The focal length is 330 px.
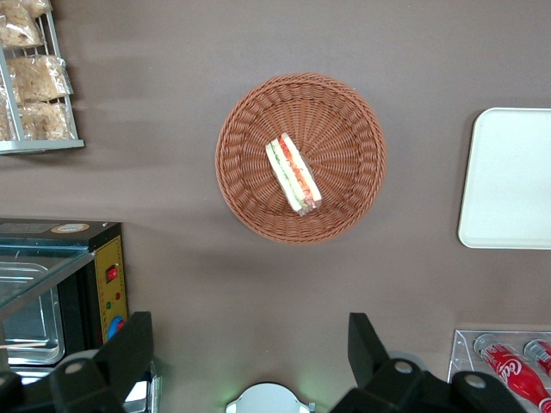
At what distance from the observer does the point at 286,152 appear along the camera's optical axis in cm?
56.4

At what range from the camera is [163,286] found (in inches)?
27.41

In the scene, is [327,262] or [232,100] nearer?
[232,100]

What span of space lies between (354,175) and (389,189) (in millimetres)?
80

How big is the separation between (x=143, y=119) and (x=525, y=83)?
2.274ft

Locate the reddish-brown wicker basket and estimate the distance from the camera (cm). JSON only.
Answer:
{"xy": [344, 138], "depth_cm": 60.4}

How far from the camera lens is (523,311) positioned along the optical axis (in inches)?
27.30

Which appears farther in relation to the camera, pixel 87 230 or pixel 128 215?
pixel 128 215

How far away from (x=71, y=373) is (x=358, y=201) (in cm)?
54.9

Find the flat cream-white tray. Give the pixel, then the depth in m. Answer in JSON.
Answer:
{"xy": [508, 176], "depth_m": 0.627}

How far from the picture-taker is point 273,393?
70.5cm

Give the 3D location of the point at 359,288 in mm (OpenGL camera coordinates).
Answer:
(168, -160, -689)

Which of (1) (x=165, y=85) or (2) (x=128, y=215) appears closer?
(1) (x=165, y=85)

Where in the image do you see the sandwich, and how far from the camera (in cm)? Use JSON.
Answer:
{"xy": [293, 175], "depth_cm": 54.1}

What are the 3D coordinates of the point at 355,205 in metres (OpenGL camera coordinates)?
(0.141, 0.010, -0.604)

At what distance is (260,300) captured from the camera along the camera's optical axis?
69.9 cm

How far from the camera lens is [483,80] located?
0.59 m

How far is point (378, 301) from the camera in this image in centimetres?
69.5

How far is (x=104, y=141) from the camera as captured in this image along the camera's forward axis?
629mm

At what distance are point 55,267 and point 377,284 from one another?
57.1 cm
